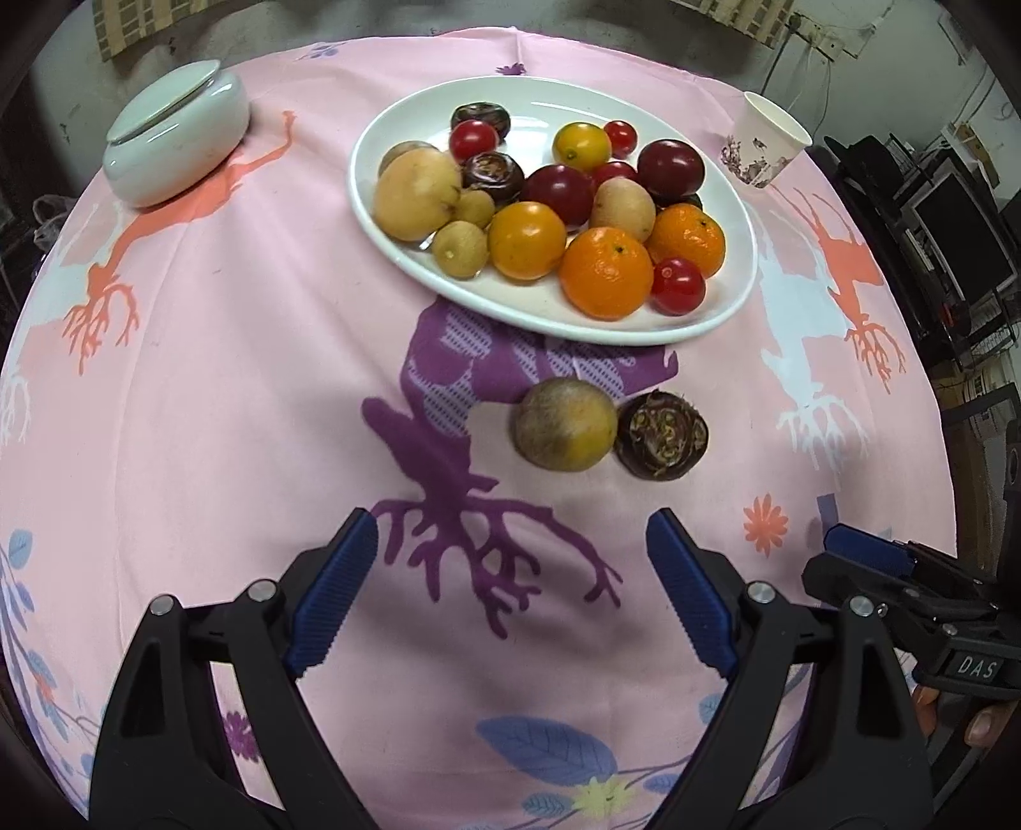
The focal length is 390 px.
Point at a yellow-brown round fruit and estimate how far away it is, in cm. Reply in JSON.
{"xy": [565, 422], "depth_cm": 14.8}
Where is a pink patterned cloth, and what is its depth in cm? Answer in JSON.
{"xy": [254, 382], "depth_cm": 15.7}
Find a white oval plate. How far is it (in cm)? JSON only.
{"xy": [396, 249], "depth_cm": 15.2}
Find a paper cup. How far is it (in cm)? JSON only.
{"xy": [766, 140], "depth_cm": 21.4}
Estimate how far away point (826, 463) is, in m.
0.192
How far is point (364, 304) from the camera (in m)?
0.179
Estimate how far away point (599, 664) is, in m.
0.141
